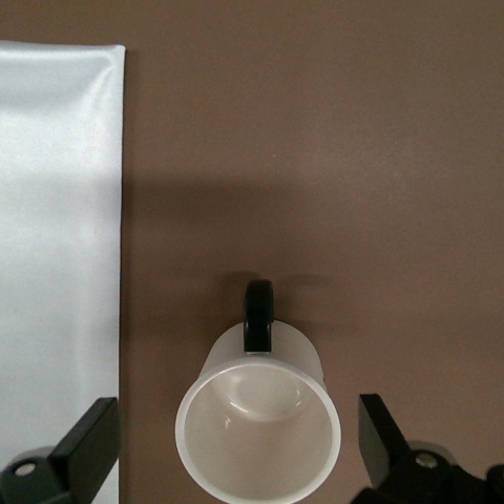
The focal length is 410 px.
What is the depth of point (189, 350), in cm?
32.3
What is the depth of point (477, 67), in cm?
27.5
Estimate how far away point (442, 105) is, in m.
0.281
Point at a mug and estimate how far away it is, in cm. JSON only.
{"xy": [257, 431], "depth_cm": 31.3}
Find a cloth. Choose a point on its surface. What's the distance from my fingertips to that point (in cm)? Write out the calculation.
Where the fingertips would meet: at (240, 401), depth ≈ 16.4 cm
Cloth: at (23, 230), depth ≈ 30.9 cm
Ahead = object depth - fingertip depth = 30.9 - 16.4 = 14.5 cm
Right of the fingertips ≈ -17.6 cm
Down from the fingertips ≈ -7.8 cm
Straight-line distance = √(ahead² + right² + down²) = √(14.5² + (-17.6)² + (-7.8)²) = 24.1 cm
